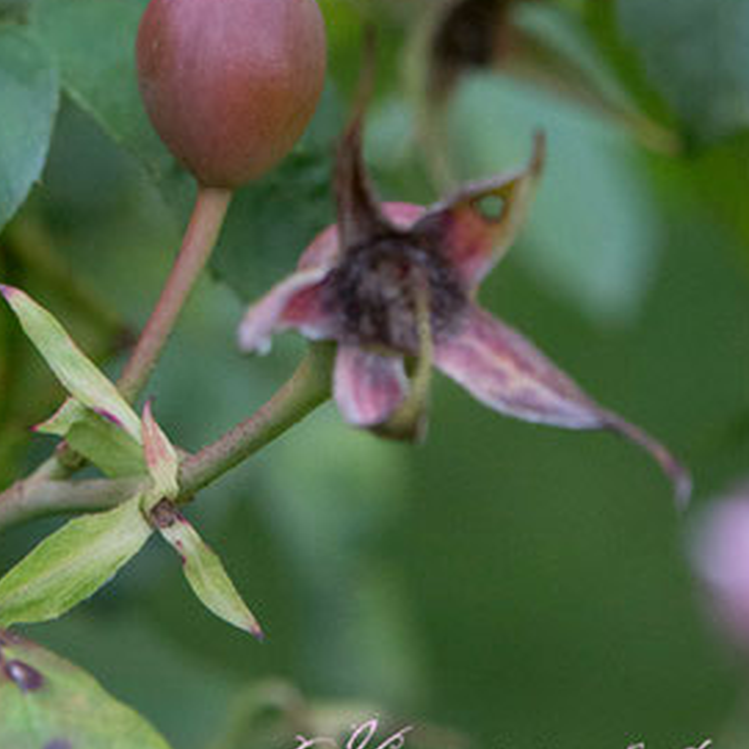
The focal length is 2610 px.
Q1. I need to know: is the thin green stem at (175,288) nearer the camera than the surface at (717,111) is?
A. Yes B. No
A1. A. Yes

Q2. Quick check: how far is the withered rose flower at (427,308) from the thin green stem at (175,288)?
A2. 1.8 centimeters

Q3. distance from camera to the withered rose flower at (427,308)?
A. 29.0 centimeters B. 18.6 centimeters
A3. B. 18.6 centimeters

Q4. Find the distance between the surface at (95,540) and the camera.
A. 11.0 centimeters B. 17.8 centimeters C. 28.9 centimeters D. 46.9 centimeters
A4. B. 17.8 centimeters

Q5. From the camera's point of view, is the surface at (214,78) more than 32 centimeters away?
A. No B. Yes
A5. A. No

